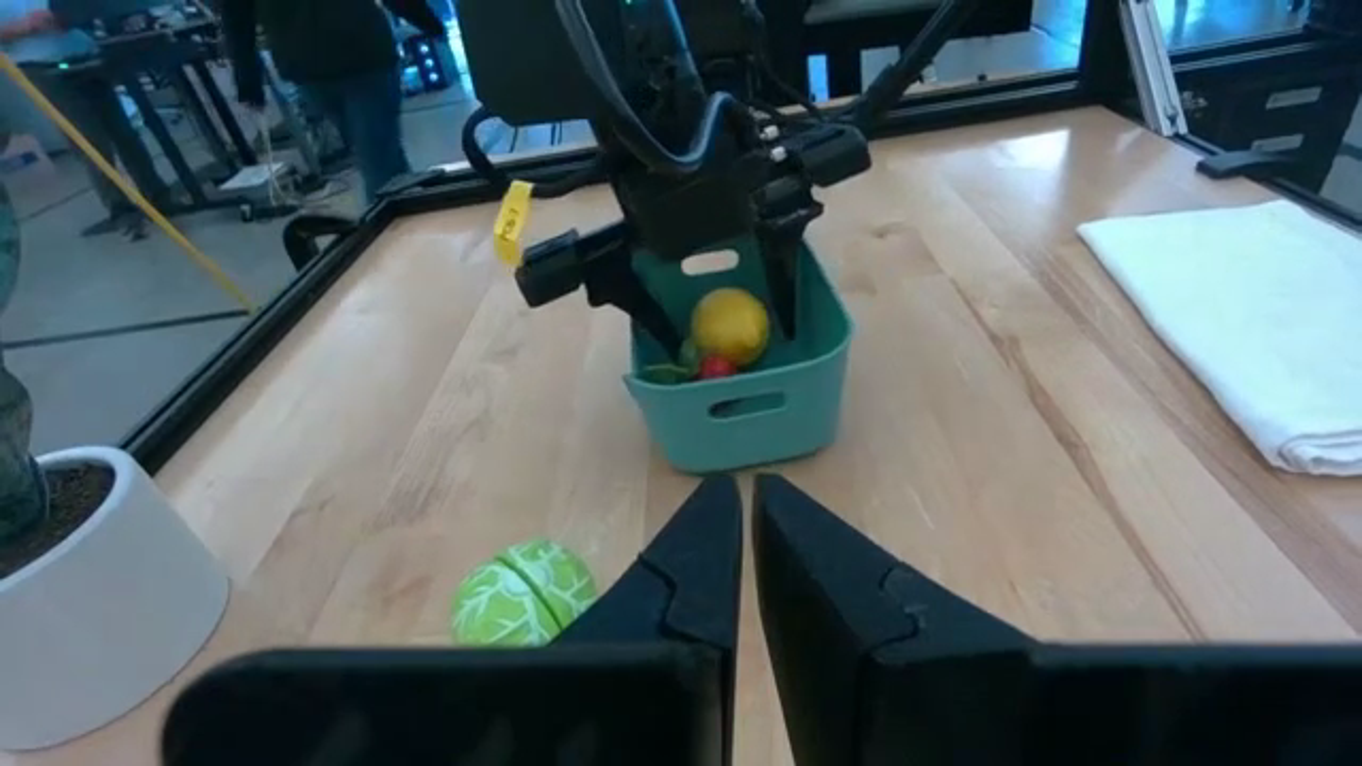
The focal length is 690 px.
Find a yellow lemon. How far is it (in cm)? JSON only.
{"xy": [731, 322], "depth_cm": 36.1}
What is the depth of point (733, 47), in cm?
60.3
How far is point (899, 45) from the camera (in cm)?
98.4
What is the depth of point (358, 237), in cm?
67.1
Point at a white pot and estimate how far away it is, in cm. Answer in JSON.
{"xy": [111, 607], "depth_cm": 25.6}
